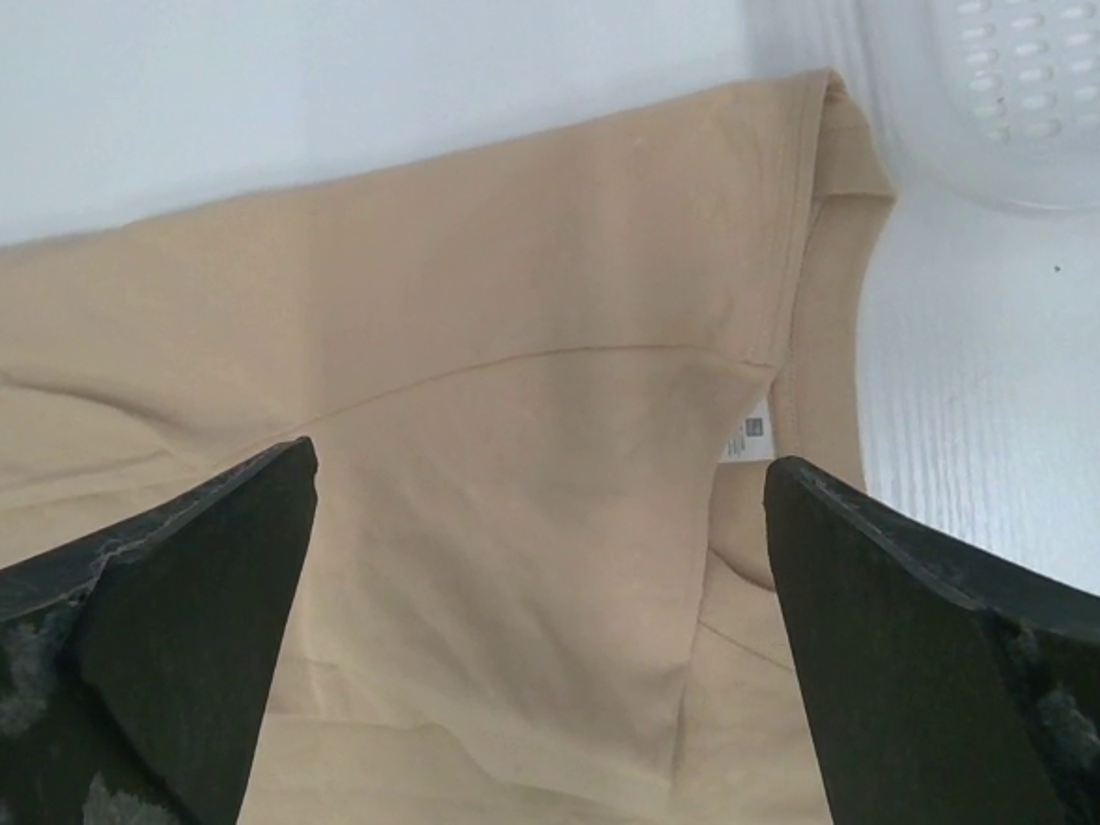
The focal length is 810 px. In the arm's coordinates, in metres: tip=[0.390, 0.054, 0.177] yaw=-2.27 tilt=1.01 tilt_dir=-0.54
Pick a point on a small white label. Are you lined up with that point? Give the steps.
Small white label: pixel (746, 433)
Where the gripper would land, going straight down: (649, 470)
Gap right in the image ≈ 0.035 m
Gap up in the image ≈ 0.014 m
Image right, in the arm's axes = (cos(yaw), sin(yaw)) = (cos(-2.27), sin(-2.27)) = (-0.644, -0.765)
Image up, in the arm's axes = (-sin(yaw), cos(yaw)) = (0.765, -0.644)
Move = gap right × image right + gap up × image up = 0.035 × (-0.644, -0.765) + 0.014 × (0.765, -0.644) = (-0.012, -0.036) m
New position = tip + move = (0.390, 0.054) + (-0.012, -0.036) = (0.378, 0.018) m
Distance to move = √((-0.012)² + (-0.036)²) = 0.038 m
Lined up (within 0.02 m)? 0.038 ≥ 0.02, so no
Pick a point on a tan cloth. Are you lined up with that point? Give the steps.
Tan cloth: pixel (503, 415)
Where the gripper would land, going straight down: (649, 470)
Gap right in the image ≈ -0.056 m
Gap up in the image ≈ 0.022 m
Image right, in the arm's axes = (cos(yaw), sin(yaw)) = (cos(-2.27), sin(-2.27)) = (-0.644, -0.765)
Image up, in the arm's axes = (-sin(yaw), cos(yaw)) = (0.765, -0.644)
Move = gap right × image right + gap up × image up = -0.056 × (-0.644, -0.765) + 0.022 × (0.765, -0.644) = (0.053, 0.029) m
New position = tip + move = (0.390, 0.054) + (0.053, 0.029) = (0.443, 0.083) m
Distance to move = √(0.053² + 0.029²) = 0.060 m
Lined up (within 0.02 m)? 0.060 ≥ 0.02, so no
